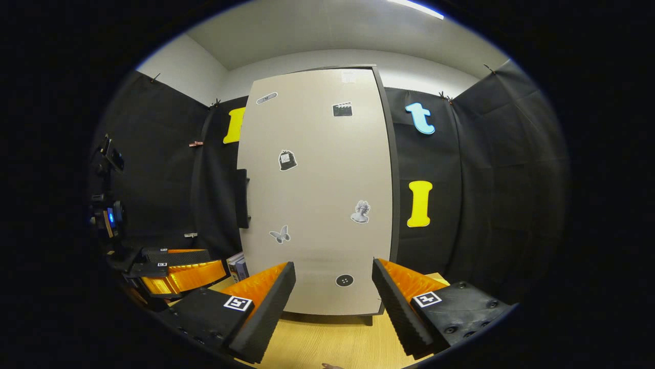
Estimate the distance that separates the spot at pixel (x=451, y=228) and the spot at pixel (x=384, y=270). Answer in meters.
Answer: about 0.977 meters
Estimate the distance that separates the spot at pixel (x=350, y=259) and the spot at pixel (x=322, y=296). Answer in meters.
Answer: about 0.129 meters
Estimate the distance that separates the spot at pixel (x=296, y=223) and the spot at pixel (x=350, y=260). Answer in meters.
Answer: about 0.137 meters
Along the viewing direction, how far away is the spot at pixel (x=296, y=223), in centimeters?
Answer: about 31.1 centimeters
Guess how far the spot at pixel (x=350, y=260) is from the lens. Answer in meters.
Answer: about 0.297 meters
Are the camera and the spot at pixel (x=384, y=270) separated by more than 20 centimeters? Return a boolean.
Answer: false
